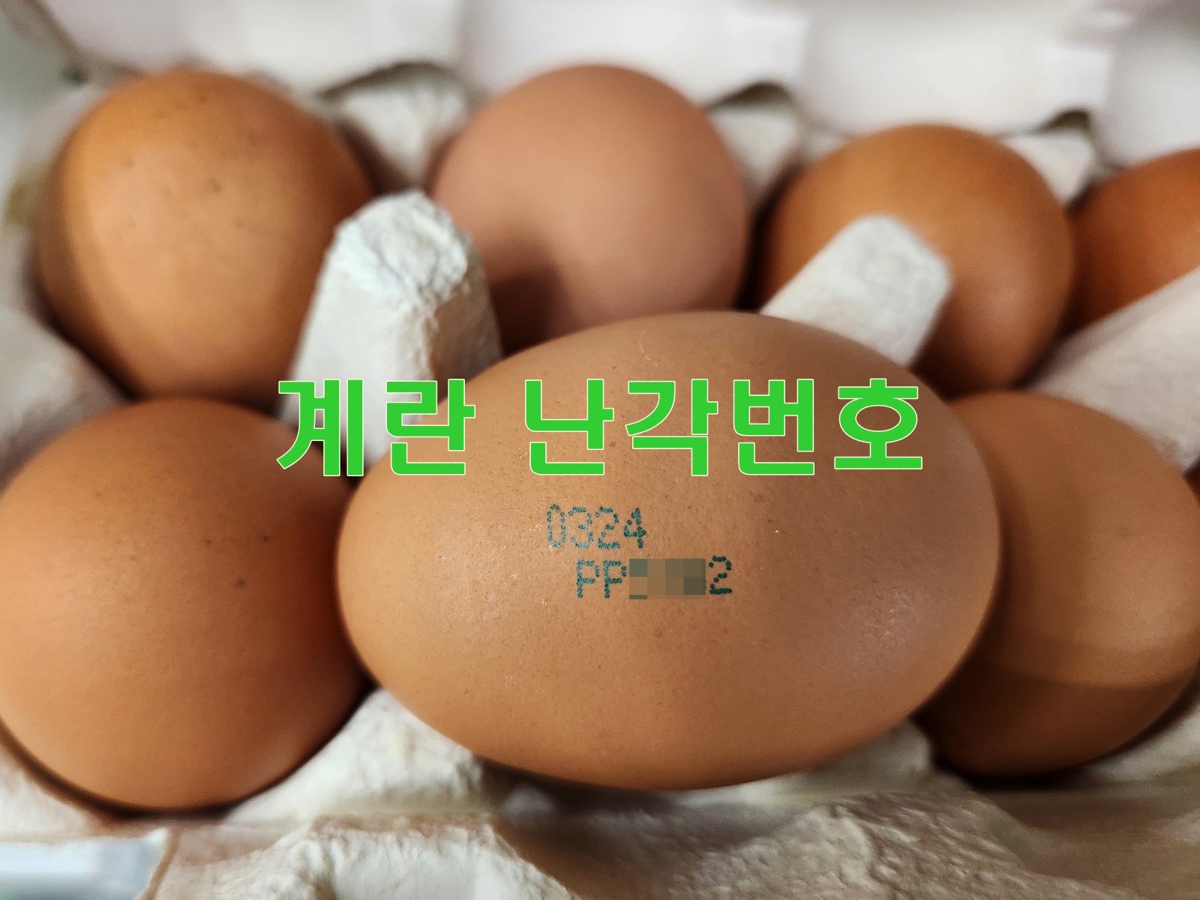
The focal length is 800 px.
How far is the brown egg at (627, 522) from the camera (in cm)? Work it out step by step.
Opposite edges: (339, 551), (1001, 551)
Real span: about 6.4 cm
Apparent span = 1001 - 339 = 662 px
Distance = focal length * real span / apparent span = 800 * 6.4 / 662 = 7.7 cm
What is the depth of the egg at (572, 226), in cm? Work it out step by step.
Opposite edges: (454, 220), (736, 162)
Real span: about 4.1 cm
Apparent span = sqrt((736 - 454)^2 + (220 - 162)^2) = 288 px
Distance = focal length * real span / apparent span = 800 * 4.1 / 288 = 11.4 cm
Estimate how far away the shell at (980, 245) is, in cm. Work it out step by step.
Opposite edges: (785, 187), (1058, 328)
Real span: about 4.8 cm
Apparent span = sqrt((1058 - 785)^2 + (328 - 187)^2) = 307 px
Distance = focal length * real span / apparent span = 800 * 4.8 / 307 = 12.5 cm
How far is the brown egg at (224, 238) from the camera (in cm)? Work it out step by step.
Opposite edges: (259, 83), (120, 382)
Real span: about 4.7 cm
Apparent span = sqrt((259 - 120)^2 + (382 - 83)^2) = 330 px
Distance = focal length * real span / apparent span = 800 * 4.7 / 330 = 11.4 cm
